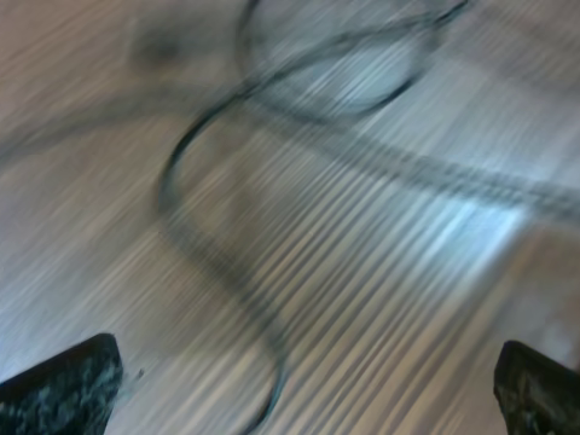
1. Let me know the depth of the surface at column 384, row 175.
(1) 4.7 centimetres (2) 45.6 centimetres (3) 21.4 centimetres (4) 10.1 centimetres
3
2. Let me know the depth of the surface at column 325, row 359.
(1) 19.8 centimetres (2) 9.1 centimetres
1
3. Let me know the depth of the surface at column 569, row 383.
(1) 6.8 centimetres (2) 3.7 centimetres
1
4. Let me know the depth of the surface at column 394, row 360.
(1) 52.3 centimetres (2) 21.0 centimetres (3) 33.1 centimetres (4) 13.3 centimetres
2
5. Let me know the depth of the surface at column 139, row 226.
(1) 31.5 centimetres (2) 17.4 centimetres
2
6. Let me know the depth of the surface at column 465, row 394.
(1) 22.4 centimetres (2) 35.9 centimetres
1
